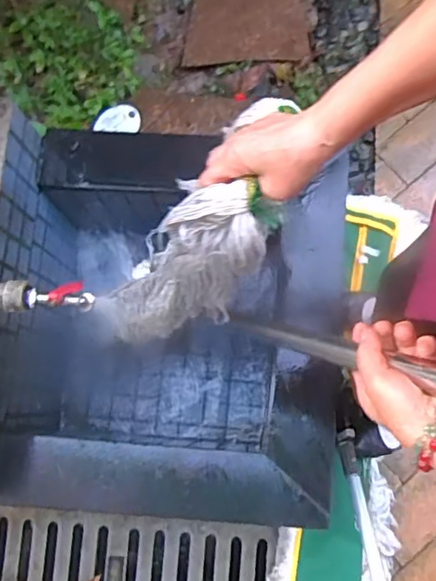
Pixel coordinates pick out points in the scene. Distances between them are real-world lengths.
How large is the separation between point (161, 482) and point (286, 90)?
967mm

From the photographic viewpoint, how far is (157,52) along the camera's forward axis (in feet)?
4.695

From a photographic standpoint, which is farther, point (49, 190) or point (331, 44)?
point (331, 44)

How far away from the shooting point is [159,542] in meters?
1.217

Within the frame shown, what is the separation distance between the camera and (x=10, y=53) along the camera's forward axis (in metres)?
1.403

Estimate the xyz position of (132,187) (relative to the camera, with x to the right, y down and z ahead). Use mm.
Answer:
(-148, -180, 1011)

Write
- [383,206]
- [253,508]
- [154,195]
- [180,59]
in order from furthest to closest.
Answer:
[180,59] → [383,206] → [154,195] → [253,508]

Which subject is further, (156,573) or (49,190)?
(156,573)

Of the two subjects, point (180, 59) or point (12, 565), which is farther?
point (180, 59)

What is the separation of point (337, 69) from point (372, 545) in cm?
107.0

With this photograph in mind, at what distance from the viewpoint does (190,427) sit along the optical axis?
120.5 cm

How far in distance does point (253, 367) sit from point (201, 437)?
0.604 feet

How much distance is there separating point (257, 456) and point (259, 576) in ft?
1.255

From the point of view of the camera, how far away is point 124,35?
1.387m

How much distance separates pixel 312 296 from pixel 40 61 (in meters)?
0.869

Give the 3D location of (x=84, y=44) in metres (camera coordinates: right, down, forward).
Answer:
(-0.325, -0.605, 1.431)

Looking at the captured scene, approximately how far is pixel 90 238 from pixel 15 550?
0.661m

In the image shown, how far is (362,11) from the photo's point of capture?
142.5 centimetres

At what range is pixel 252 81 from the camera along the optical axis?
141.4cm

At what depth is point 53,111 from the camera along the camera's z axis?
1363 millimetres

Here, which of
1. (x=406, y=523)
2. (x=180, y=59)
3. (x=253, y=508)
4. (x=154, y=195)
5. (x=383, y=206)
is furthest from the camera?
(x=180, y=59)

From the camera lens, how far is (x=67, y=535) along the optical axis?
3.953 ft

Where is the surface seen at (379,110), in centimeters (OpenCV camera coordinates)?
(11.6, -12.9, 41.2)
